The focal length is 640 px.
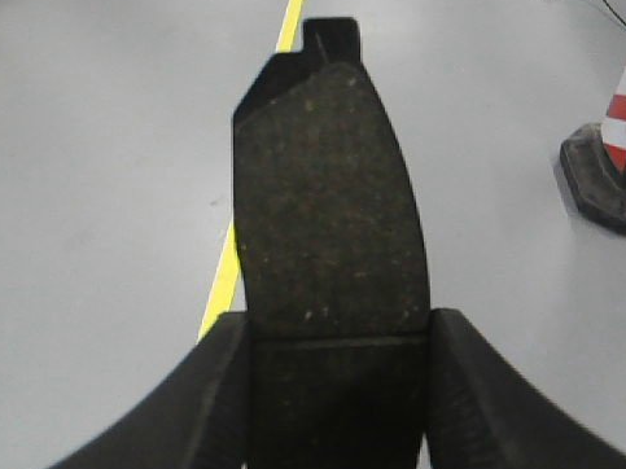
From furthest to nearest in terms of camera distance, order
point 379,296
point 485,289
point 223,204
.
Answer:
1. point 223,204
2. point 485,289
3. point 379,296

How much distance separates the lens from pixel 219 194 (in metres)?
1.72

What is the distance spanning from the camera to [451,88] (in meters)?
1.97

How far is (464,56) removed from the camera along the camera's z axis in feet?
6.87

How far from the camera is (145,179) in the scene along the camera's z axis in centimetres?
181.1

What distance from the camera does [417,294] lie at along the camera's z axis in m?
0.13

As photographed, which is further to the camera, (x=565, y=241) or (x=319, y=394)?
(x=565, y=241)

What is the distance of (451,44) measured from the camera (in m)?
2.16

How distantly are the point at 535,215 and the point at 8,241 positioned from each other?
134.2cm

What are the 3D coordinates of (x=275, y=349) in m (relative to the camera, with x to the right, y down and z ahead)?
(-0.008, 0.024, 0.134)

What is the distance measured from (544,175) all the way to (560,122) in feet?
0.80

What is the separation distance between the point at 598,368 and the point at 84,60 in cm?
202.3

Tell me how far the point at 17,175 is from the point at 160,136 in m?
0.42

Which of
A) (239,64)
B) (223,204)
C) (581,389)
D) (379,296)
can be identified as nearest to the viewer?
(379,296)

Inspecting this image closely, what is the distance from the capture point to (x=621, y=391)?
118.9 cm

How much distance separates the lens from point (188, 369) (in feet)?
0.37

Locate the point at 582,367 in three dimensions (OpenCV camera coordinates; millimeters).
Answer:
(520, 256, 1235)

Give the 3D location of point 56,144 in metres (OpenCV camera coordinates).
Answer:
(-0.791, -0.280, 2.002)

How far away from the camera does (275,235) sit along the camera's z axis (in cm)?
13.7

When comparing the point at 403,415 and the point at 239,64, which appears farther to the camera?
the point at 239,64

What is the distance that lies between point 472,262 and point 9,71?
1.88m

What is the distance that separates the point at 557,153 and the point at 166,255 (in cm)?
105.7
